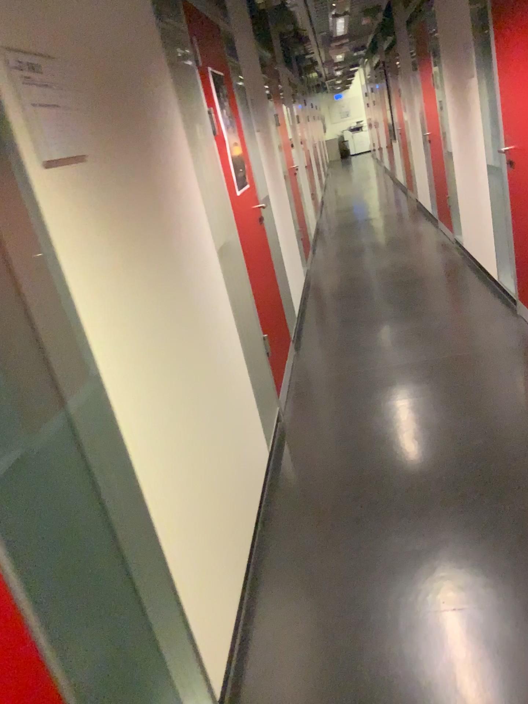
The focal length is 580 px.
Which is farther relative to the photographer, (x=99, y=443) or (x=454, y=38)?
(x=454, y=38)

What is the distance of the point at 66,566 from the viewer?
114 centimetres

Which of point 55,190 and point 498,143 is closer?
point 55,190

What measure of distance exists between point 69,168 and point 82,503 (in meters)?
0.71

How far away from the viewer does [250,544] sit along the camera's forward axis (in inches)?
87.8

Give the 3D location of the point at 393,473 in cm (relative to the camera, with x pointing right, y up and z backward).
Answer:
(56, -55, -250)

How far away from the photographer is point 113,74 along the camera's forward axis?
1.58 m

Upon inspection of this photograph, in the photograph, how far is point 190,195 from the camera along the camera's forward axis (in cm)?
216

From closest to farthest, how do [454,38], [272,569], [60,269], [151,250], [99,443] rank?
[60,269]
[99,443]
[151,250]
[272,569]
[454,38]

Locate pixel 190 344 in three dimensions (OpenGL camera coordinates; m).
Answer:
(-0.23, 0.00, -1.86)

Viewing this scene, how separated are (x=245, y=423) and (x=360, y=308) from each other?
2512 mm

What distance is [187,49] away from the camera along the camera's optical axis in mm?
2383

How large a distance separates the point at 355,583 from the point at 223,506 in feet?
1.70

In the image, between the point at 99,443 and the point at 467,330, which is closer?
the point at 99,443

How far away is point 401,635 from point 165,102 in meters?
1.88

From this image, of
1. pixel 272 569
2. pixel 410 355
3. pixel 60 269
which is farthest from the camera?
pixel 410 355

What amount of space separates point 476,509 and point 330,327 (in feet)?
7.93

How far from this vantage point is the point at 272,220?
4.07 meters

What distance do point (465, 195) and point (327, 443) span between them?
281cm

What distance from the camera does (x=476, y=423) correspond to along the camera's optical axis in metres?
2.70

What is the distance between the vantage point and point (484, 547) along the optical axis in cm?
197

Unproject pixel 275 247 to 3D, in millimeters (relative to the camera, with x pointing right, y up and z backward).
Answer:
(84, 660, -3986)

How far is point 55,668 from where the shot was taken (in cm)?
91
